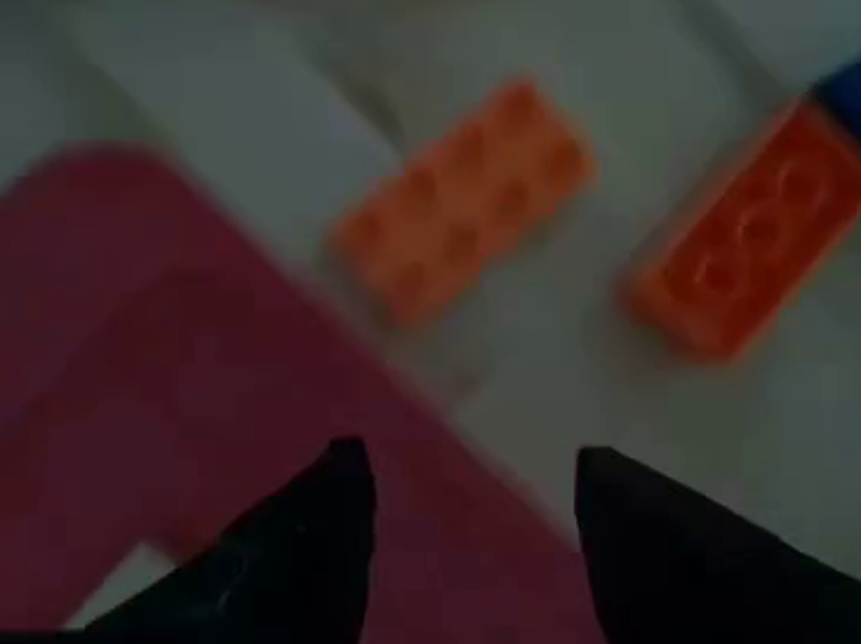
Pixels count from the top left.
- State the distance between the gripper fingertips and the pink tray at (99, 431). Reply in plain English.
- Approximately 12.7 centimetres.
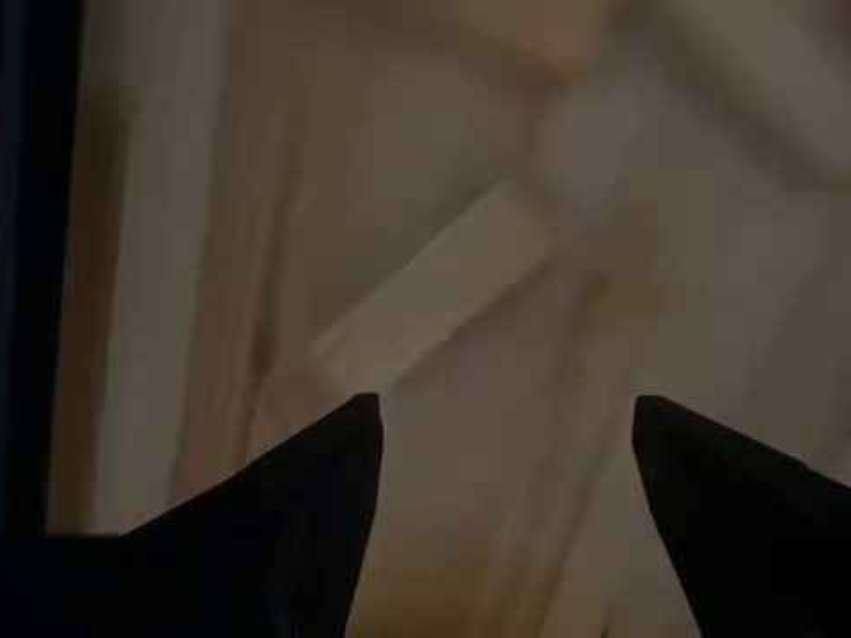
- State the distance between the gripper fingertips and the blurred pale wooden bar at (426, 293). Reply in plain English.
- Approximately 6.0 centimetres.
